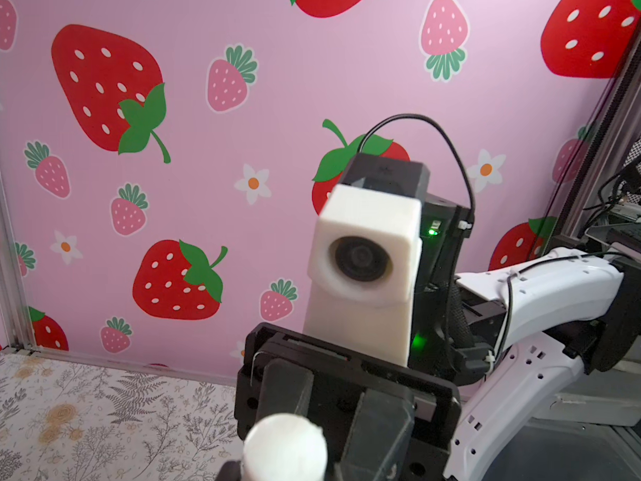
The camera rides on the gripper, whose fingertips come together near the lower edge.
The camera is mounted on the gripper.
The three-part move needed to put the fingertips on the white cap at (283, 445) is 3 millimetres left, 27 millimetres up and 13 millimetres back.
